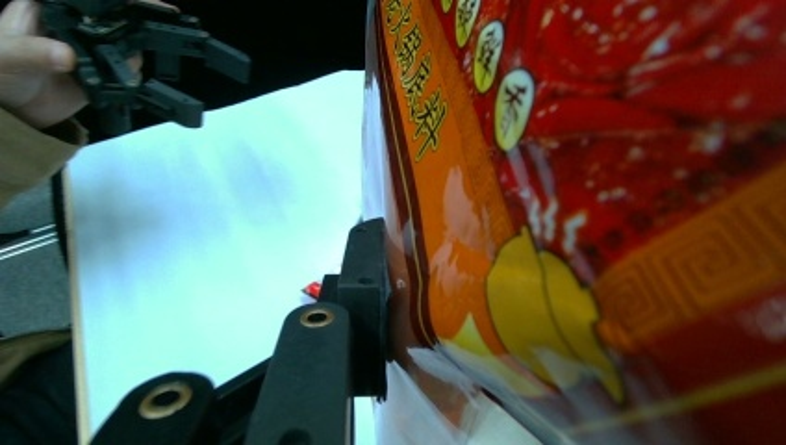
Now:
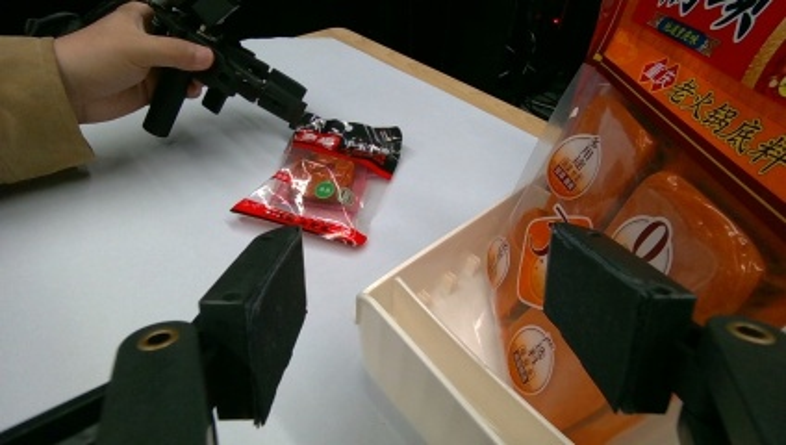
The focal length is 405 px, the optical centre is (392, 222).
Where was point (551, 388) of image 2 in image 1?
out of view
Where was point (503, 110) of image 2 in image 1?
hidden
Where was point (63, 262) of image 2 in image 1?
[175, 318]
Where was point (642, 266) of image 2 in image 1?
on the gripper
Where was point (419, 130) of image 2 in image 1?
hidden
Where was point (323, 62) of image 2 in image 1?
hidden
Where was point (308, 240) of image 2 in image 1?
hidden
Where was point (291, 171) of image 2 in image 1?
hidden
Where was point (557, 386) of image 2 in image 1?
out of view
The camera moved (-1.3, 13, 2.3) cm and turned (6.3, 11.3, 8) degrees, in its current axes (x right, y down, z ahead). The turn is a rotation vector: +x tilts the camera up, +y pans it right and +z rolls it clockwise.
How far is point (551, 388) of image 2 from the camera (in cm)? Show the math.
In image 1: out of view, so can't triangulate
Depth by eye ≈ 19.3 cm
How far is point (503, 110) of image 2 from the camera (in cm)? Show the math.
In image 1: hidden, so can't triangulate
Depth by eye ≈ 51.2 cm
